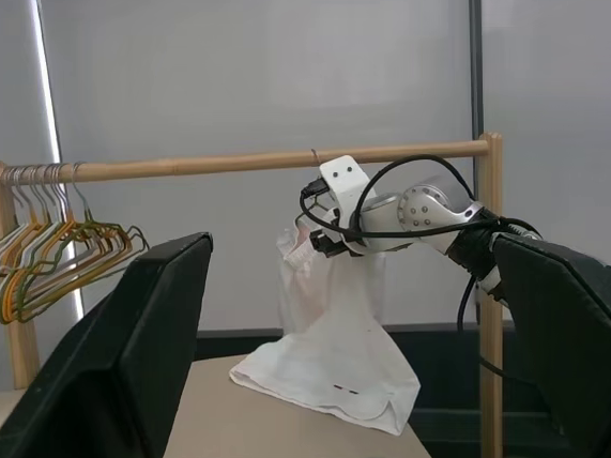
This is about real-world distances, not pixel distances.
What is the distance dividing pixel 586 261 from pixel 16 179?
2.393 feet

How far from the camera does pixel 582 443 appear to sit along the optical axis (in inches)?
2.79

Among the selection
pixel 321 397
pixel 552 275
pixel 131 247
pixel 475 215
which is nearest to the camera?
pixel 552 275

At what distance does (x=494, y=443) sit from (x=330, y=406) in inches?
13.50

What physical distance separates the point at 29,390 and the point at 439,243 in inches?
15.36

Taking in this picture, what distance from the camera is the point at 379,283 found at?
0.558 meters

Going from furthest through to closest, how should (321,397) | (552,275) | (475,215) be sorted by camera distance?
(321,397) → (475,215) → (552,275)

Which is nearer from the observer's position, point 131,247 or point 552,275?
point 552,275

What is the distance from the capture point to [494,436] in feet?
2.192

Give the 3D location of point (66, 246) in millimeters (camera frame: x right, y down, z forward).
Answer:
(-357, 26, 632)

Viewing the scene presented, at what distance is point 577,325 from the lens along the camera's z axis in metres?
0.072

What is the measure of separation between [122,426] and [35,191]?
0.690 metres

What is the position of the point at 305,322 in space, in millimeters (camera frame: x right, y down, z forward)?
(0, 143, 644)

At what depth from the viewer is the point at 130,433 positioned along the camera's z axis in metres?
0.067

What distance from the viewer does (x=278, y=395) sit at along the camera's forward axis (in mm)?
543

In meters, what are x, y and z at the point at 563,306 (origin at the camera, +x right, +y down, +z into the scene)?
(0.047, 0.014, 0.076)

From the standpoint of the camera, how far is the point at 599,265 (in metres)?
0.076

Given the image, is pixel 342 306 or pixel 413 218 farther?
pixel 342 306

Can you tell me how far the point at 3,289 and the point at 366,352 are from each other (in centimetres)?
46.7

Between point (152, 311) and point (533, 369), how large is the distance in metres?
0.079

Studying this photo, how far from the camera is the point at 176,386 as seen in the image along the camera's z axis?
0.080 metres

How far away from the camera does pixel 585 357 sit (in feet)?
0.226

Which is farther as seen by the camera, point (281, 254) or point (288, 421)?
point (281, 254)
